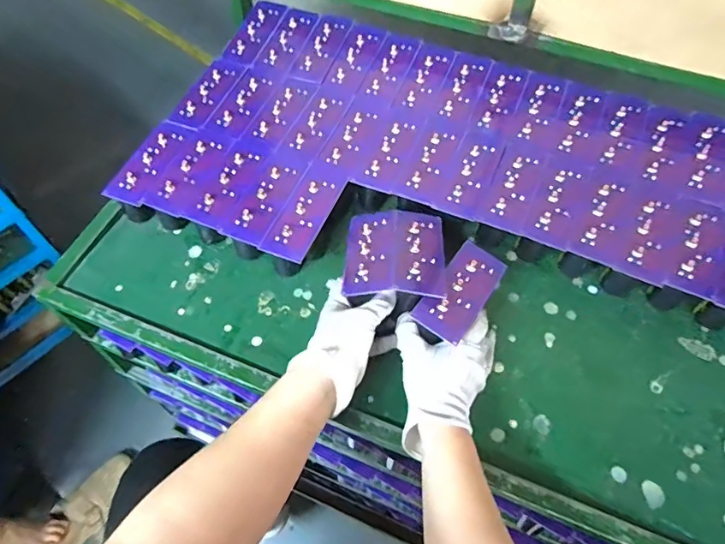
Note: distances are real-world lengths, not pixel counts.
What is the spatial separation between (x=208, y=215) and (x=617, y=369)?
0.501m

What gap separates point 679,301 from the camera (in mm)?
592

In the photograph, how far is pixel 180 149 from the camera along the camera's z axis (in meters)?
0.646

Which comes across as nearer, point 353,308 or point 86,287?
point 353,308

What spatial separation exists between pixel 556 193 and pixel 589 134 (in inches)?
4.51

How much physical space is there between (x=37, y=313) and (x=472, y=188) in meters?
1.054

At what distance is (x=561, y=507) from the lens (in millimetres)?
470

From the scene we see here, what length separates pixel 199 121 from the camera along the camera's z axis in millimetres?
673

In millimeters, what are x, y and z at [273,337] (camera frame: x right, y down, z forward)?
(-101, 75, 565)

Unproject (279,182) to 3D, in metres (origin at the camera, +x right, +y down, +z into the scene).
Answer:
(-0.102, -0.110, 0.616)

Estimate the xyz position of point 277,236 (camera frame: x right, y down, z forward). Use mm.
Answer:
(-97, -40, 574)

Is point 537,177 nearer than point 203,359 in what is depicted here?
No

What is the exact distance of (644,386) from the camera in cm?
54.7

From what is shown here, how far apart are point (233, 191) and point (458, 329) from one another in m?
0.318

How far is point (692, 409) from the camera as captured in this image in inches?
21.00

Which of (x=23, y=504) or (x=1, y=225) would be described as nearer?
(x=1, y=225)

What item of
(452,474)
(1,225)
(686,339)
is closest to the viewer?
(452,474)

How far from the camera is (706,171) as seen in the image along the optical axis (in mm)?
633

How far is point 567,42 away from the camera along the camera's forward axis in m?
0.648

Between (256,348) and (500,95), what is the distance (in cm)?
47.0

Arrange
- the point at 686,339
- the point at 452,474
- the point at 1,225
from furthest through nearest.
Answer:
the point at 1,225, the point at 686,339, the point at 452,474

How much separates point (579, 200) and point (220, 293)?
447 mm

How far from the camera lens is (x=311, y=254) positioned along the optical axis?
626 millimetres
